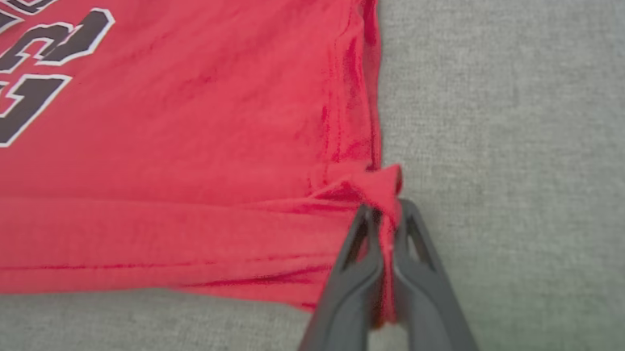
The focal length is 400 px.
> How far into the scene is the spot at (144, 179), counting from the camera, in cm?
Roughly 16.3 cm
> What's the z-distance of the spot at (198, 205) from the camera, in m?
Roughly 0.151 m
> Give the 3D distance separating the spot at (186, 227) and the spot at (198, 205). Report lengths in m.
Roughly 0.009 m
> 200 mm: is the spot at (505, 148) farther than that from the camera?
No
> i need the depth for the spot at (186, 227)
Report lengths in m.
Roughly 0.148 m
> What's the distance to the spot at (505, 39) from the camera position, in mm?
Roughly 155 mm
